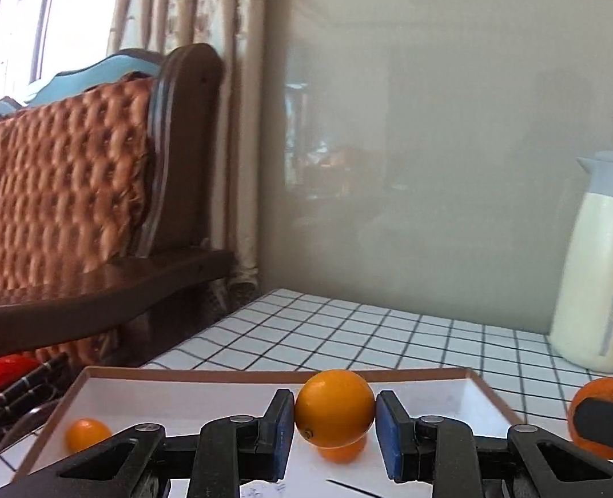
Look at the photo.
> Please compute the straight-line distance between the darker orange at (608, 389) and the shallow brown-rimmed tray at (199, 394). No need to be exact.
0.29 metres
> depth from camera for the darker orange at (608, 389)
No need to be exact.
0.15 metres
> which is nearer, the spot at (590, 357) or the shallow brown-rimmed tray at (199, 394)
the shallow brown-rimmed tray at (199, 394)
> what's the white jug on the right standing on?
It's standing on the white surface with the dark grid lines.
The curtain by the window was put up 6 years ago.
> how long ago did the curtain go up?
It went up 6 years ago.
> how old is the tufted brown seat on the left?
Can't tell its age from the photo.
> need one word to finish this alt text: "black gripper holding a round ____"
Orange
